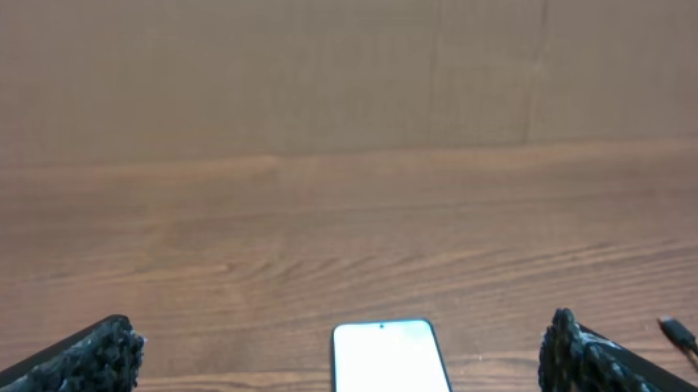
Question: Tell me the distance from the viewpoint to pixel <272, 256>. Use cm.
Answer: The camera is 41.9 cm from pixel <272, 256>.

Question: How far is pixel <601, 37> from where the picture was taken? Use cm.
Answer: The depth is 58.7 cm.

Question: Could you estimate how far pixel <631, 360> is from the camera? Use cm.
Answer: The camera is 7.3 cm from pixel <631, 360>.

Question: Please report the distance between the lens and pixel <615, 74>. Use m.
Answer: Maybe 0.613 m.

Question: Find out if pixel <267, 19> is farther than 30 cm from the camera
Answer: Yes

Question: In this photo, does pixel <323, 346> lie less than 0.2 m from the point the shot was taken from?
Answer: No

